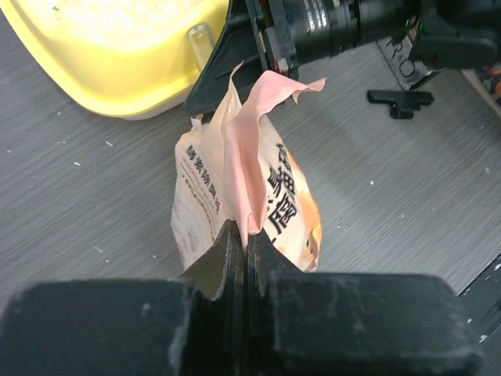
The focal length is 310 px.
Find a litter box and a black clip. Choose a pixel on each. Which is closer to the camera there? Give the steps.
Litter box: at (122, 56), depth ≈ 27.2 cm
Black clip: at (404, 102), depth ≈ 44.5 cm
Depths: 27.2 < 44.5
Closer to the camera: litter box
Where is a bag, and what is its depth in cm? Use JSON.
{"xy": [239, 175], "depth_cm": 12.3}
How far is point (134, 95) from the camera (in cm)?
31.8
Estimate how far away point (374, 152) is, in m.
0.437
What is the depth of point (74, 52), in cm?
26.6
